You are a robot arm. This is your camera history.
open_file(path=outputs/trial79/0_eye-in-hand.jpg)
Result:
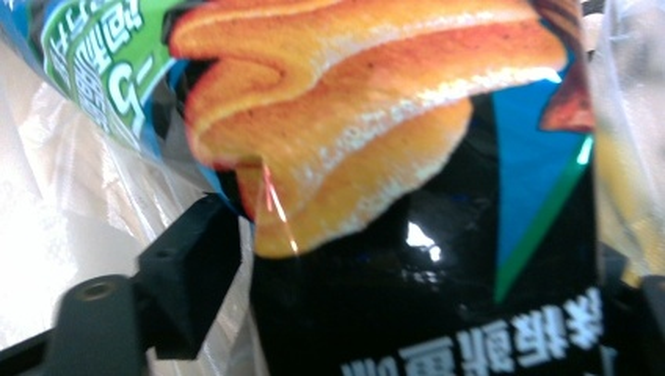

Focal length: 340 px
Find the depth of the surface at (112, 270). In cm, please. 14
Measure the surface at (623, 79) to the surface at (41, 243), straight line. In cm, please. 24
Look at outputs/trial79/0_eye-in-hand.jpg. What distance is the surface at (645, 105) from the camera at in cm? 13
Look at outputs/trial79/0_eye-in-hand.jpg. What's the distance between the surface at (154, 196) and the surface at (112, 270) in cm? 3
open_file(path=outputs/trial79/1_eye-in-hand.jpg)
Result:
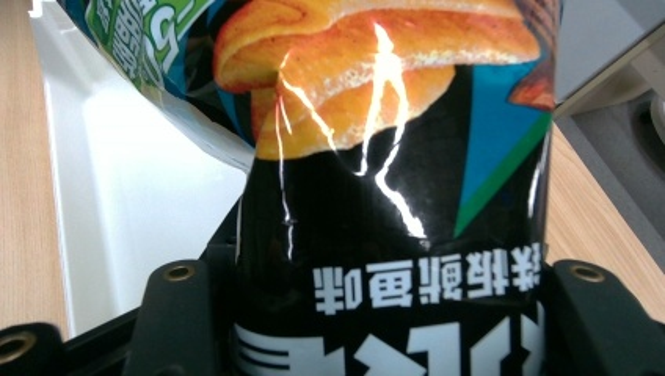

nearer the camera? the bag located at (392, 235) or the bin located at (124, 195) bag
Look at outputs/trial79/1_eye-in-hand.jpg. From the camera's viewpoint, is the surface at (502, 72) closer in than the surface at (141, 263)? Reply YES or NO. YES
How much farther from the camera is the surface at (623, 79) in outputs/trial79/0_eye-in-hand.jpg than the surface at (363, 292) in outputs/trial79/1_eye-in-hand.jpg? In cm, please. 7
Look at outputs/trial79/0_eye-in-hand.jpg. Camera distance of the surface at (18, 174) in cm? 14
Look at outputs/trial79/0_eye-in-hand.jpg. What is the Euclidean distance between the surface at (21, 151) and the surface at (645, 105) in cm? 25
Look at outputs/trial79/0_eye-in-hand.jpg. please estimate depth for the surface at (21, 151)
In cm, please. 14
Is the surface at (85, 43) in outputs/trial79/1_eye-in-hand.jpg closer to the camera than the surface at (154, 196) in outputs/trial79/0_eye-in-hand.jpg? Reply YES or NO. NO
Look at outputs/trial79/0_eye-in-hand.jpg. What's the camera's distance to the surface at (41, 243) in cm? 14
